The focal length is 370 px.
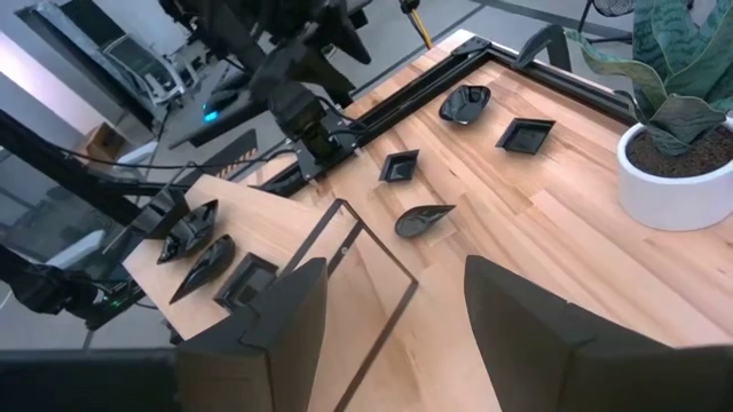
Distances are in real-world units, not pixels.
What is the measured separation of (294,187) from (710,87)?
616 millimetres

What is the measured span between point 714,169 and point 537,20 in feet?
7.880

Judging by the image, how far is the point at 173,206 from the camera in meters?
0.543

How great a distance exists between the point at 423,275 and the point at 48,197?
4151 millimetres

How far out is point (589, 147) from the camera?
18.74 inches

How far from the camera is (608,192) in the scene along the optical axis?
42.4 cm

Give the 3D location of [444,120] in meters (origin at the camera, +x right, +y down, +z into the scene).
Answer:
(0.144, -0.156, 0.659)

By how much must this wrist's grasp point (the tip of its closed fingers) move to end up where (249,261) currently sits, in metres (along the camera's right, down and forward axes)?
(-0.136, 0.039, 0.296)

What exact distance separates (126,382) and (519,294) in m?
0.071

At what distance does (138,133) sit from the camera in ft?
13.708

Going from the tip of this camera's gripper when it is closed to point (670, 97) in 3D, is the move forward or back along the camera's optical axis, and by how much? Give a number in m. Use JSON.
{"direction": "forward", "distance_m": 0.141}

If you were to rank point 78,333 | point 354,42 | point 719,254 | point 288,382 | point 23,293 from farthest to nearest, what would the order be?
point 78,333, point 23,293, point 354,42, point 719,254, point 288,382

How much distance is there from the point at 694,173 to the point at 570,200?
5.10 inches

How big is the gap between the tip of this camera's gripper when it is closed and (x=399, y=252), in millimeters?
417

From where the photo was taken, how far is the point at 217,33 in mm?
580

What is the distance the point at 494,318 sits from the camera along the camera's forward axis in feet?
0.285

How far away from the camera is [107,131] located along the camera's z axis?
4128 millimetres

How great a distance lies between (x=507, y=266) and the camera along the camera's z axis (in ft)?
1.405

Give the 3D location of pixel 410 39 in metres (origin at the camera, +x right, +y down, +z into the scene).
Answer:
(0.371, -1.337, 2.919)

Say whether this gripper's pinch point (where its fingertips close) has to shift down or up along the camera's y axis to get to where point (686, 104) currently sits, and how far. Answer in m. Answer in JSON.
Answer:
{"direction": "up", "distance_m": 0.090}

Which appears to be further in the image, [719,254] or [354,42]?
[354,42]

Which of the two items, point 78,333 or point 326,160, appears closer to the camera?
point 326,160

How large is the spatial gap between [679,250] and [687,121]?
5.49 inches

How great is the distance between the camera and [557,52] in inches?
24.31

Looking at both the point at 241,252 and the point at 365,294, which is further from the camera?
the point at 365,294

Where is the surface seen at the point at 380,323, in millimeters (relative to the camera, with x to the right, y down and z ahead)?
(21, 143, 462)

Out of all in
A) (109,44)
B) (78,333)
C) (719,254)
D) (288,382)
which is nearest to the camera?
(288,382)
